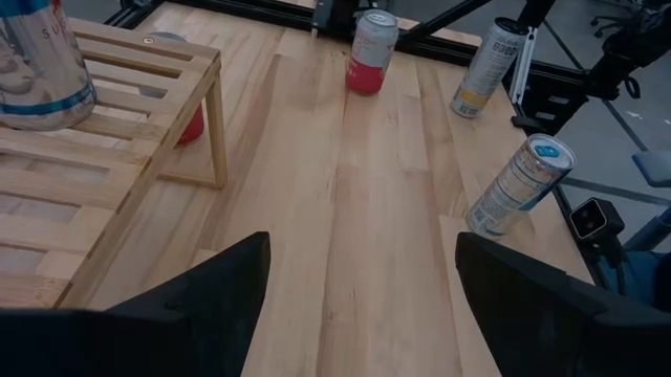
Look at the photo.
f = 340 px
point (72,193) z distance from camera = 0.176 m.
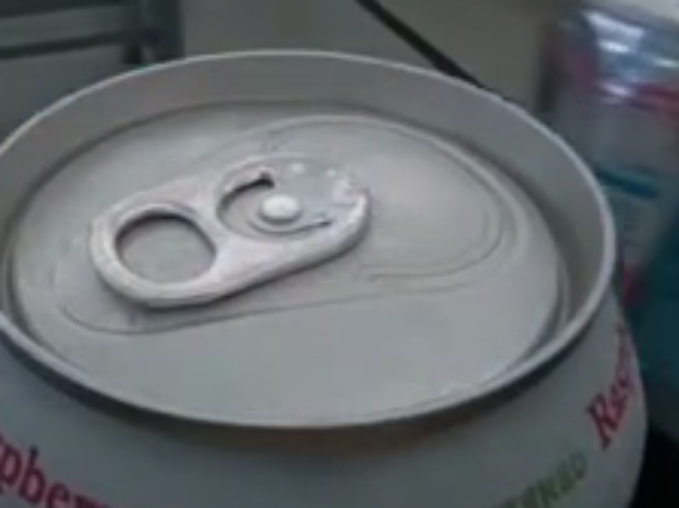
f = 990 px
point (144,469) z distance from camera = 0.072 m.
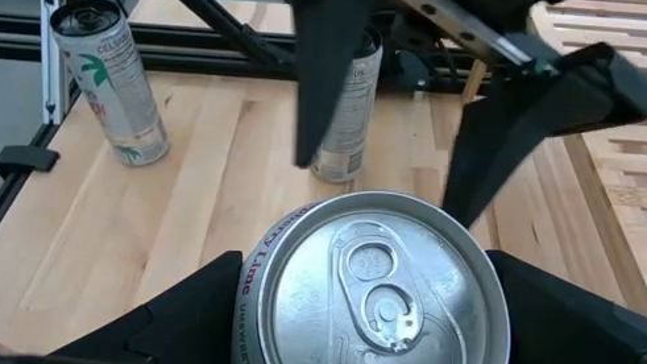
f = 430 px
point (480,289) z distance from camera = 0.092 m.
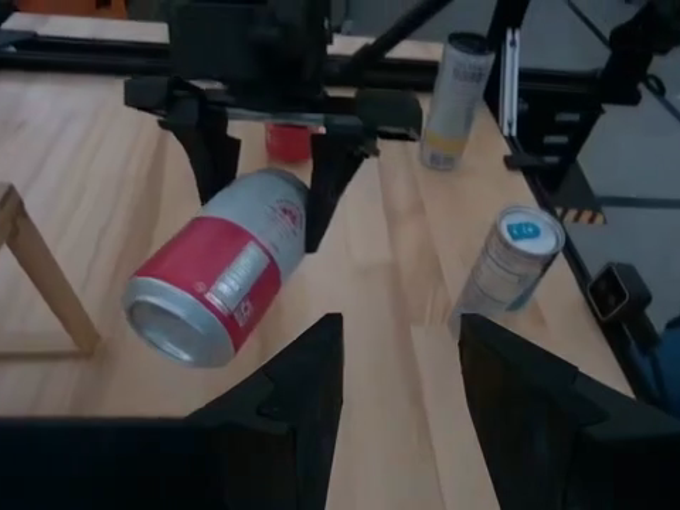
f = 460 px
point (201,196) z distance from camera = 0.303 m.
